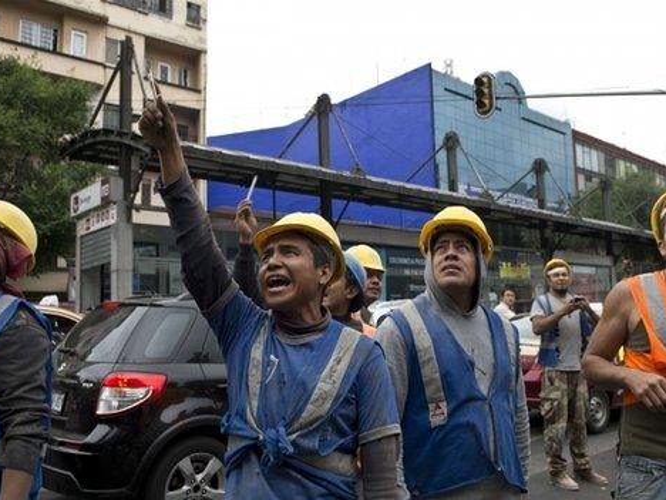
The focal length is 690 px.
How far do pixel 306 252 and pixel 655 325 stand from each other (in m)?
1.30

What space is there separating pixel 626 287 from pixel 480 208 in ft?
46.5

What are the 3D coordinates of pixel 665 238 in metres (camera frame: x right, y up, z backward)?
(1.31, 0.04, -2.66)

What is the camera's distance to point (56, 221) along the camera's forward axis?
69.1ft

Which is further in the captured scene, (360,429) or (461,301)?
(461,301)

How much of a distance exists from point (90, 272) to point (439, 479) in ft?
34.8

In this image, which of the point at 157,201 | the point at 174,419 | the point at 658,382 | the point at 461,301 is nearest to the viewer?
the point at 658,382

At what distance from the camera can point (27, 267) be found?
8.65 feet

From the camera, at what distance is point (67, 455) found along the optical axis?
4608 millimetres

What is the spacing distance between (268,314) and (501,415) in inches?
40.3

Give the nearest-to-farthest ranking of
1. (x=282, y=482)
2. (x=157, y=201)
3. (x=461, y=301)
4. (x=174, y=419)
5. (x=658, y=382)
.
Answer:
(x=282, y=482) → (x=658, y=382) → (x=461, y=301) → (x=174, y=419) → (x=157, y=201)

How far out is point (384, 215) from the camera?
28109 mm

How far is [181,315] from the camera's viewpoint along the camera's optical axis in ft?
17.0

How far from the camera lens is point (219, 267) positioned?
216 centimetres

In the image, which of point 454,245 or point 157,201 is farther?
point 157,201

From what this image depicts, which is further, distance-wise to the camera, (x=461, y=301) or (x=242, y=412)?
(x=461, y=301)

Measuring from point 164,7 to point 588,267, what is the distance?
74.3 ft

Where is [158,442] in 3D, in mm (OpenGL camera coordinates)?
(-1172, -1294, -4667)

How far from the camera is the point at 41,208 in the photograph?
2092 centimetres

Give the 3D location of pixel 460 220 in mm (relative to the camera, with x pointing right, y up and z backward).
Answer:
(526, 123, -2811)

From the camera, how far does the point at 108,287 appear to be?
11769 millimetres

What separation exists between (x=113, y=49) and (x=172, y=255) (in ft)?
49.0

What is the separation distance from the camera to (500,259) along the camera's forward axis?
26.5 meters
